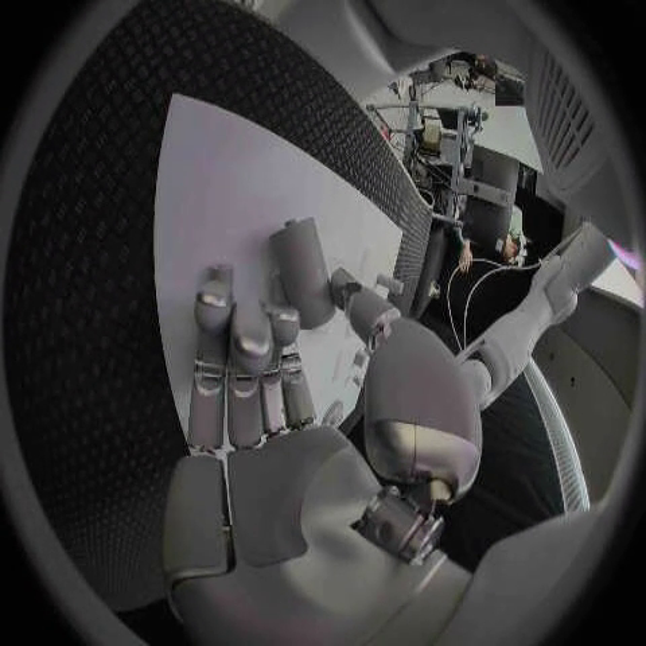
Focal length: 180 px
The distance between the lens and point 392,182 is 247 millimetres.
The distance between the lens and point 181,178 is 70 millimetres.
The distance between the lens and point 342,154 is 151 millimetres.
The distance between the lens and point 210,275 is 94 millimetres.
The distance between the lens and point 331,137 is 135 millimetres.
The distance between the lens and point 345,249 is 202 millimetres.
